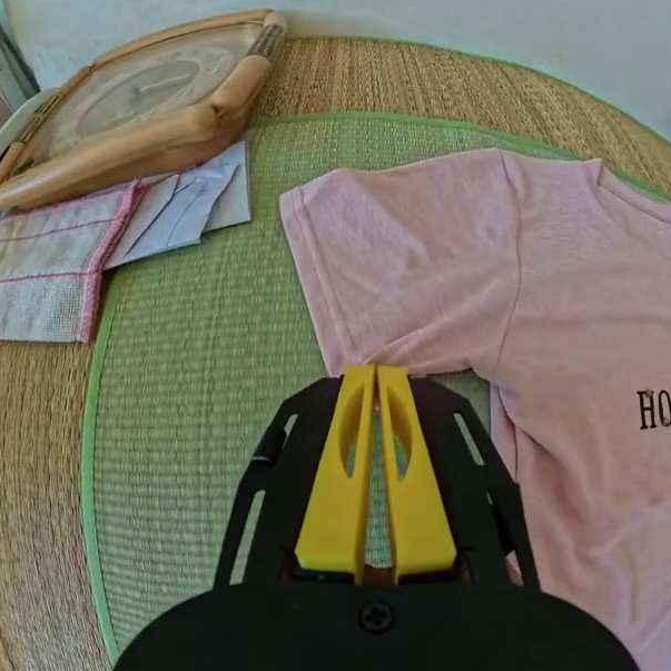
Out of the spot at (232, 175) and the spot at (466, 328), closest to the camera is the spot at (466, 328).
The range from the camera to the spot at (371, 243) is 272 mm.
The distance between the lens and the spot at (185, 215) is 278 mm.
